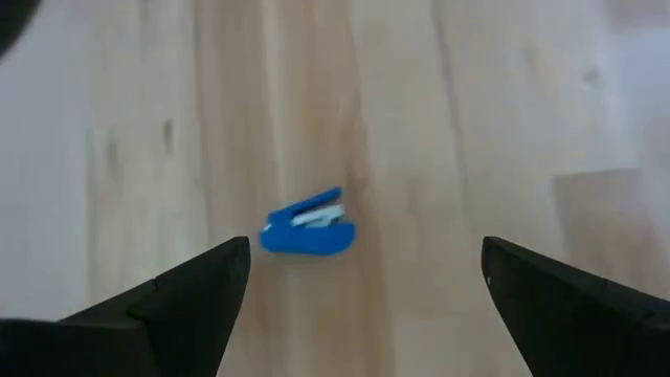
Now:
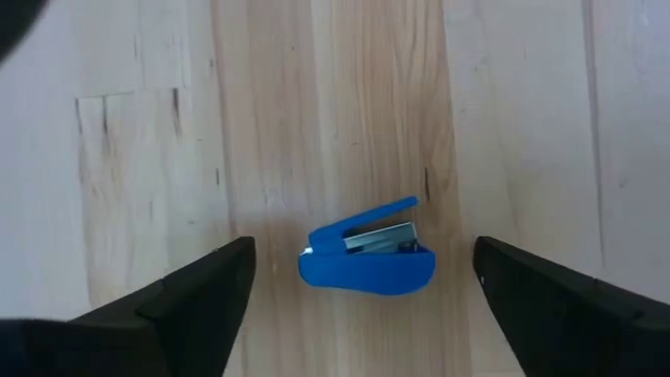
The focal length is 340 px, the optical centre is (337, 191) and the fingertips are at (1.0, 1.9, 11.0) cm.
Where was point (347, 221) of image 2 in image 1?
[295, 205]
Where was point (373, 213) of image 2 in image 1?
[313, 199]
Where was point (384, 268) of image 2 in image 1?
[321, 237]
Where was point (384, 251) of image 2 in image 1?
[321, 225]
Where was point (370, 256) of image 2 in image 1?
[311, 229]
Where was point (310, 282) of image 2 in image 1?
[269, 249]
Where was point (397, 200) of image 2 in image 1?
[330, 189]
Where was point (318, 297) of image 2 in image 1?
[274, 259]
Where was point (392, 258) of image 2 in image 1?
[326, 229]
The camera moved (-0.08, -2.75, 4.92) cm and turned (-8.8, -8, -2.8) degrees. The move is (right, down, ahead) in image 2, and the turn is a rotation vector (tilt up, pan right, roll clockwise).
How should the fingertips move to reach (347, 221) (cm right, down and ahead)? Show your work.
In image 1: (295, 205)
Lens distortion: small
Without the rotation = (295, 205) rotated by (8.8, 8, 2.8) degrees = (343, 152)
Parallax in y = 152 - 221 = -69 px
Pixels from centre = 152 - 191 = -39 px
Depth = (focal length · move down - pixels from centre · move ahead) / parallax = (340 · (-2.75) - (-39) · 4.92) / (-69) = (-935 - (-191.88)) / (-69) = -743.12 / (-69) = 10.8 cm
Right of the camera = (x - centre x) · depth / focal length = (347 - 337) · 10.8 / 340 = 0.3 cm
Down from the camera = (y - centre y) · depth / focal length = (221 - 191) · 10.8 / 340 = 1.0 cm
From the fingertips = (right, down, depth) - fingertips = (0.3, 1.0, 10.8) - (1.0, 1.9, 11.0) = (-0.7, -0.9, -0.2) cm
Between the fingers? yes
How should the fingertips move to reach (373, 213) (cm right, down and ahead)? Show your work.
In image 1: (313, 199)
Lens distortion: small
Without the rotation = (313, 199) rotated by (8.8, 8, 2.8) degrees = (362, 146)
Parallax in y = 146 - 213 = -67 px
Pixels from centre = 146 - 191 = -45 px
Depth = (focal length · move down - pixels from centre · move ahead) / parallax = (340 · (-2.75) - (-45) · 4.92) / (-67) = (-935 - (-221.4)) / (-67) = -713.6 / (-67) = 10.7 cm
Right of the camera = (x - centre x) · depth / focal length = (373 - 337) · 10.7 / 340 = 1.1 cm
Down from the camera = (y - centre y) · depth / focal length = (213 - 191) · 10.7 / 340 = 0.7 cm
From the fingertips = (right, down, depth) - fingertips = (1.1, 0.7, 10.7) - (1.0, 1.9, 11.0) = (0.1, -1.2, -0.3) cm
Between the fingers? maybe
